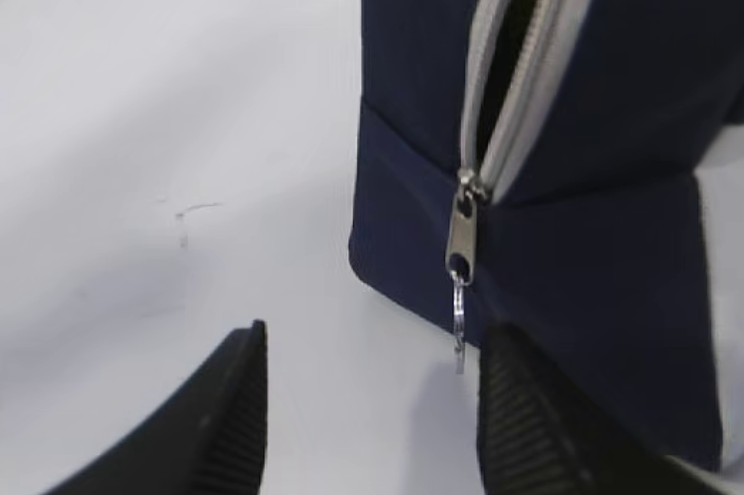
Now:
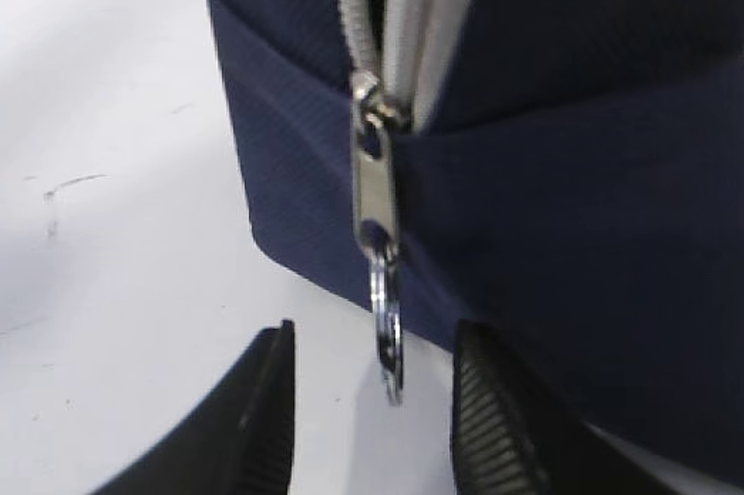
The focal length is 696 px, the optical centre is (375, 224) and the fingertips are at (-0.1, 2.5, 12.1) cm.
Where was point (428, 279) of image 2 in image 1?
[487, 299]
